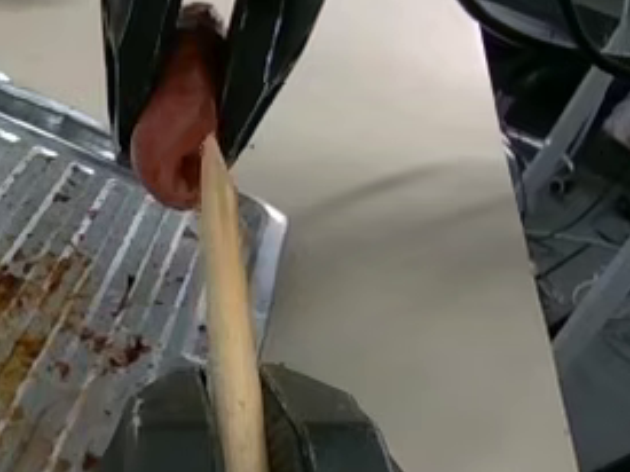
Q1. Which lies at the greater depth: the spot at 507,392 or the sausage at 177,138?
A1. spot at 507,392

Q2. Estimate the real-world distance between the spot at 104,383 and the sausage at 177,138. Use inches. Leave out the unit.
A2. 2.5

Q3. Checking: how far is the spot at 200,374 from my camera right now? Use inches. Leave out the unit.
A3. 3.7

